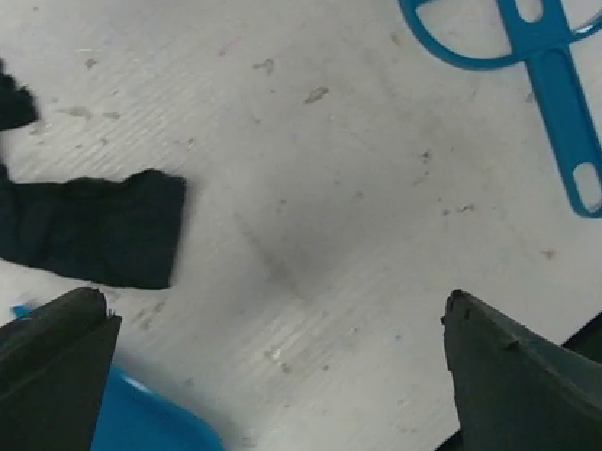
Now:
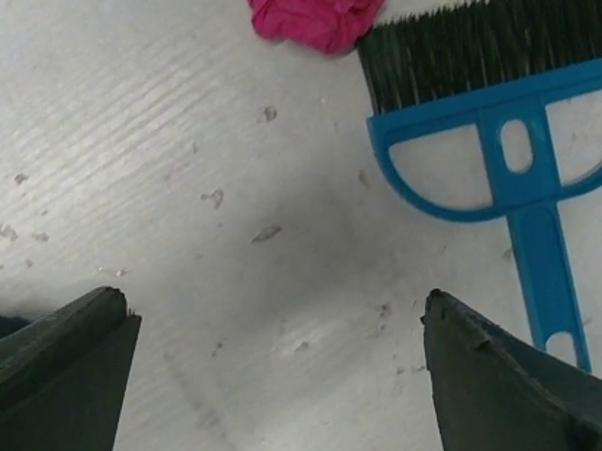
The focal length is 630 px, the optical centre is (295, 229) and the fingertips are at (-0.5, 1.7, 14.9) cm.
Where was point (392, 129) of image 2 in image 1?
out of view
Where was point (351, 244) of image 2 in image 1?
[391, 99]
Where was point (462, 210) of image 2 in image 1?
[485, 60]
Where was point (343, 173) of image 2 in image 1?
[376, 35]
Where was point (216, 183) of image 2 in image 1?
[266, 53]
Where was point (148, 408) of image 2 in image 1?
[224, 265]
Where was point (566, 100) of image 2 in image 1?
out of view
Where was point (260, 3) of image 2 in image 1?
out of view
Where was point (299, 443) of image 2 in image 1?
[363, 288]
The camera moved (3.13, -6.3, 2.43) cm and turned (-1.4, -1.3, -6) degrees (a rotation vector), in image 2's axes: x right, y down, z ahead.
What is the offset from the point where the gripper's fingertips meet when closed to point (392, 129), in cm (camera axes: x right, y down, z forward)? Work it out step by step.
Same point in image 1: out of view, so can't triangulate
Estimated depth ≈ 23.3 cm
Right of the camera = (x − centre x) × depth / focal length = (392 − 295) × 23.3 / 630 = 3.6 cm
Down from the camera = (y − centre y) × depth / focal length = (129 − 229) × 23.3 / 630 = -3.7 cm
Offset = (right, down, depth) − fingertips = (3.6, -3.7, 23.3) − (-0.5, 1.7, 14.9) = (4.1, -5.4, 8.4) cm
Would closing now pinch that exact spot? no
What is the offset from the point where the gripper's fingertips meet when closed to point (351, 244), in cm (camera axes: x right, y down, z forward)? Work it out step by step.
Same point in image 1: (391, 99)
Lens distortion: small
Corrected for the turn = (391, 99) rotated by (1.4, 1.3, 6) degrees = (420, 94)
Disparity in y = 94 − 244 = -150 px
Pixels from centre = 94 − 229 = -135 px
Depth = (focal length × move down − pixels from centre × move ahead) / disparity = (630 × (-6.3) − (-135) × 2.43) / (-150) = (-3969 − (-328.05)) / (-150) = -3640.95 / (-150) = 24.3 cm
Right of the camera = (x − centre x) × depth / focal length = (351 − 295) × 24.3 / 630 = 2.2 cm
Down from the camera = (y − centre y) × depth / focal length = (244 − 229) × 24.3 / 630 = 0.6 cm
Offset = (right, down, depth) − fingertips = (2.2, 0.6, 24.3) − (-0.5, 1.7, 14.9) = (2.7, -1.1, 9.4) cm
Would closing now pinch that exact spot? no
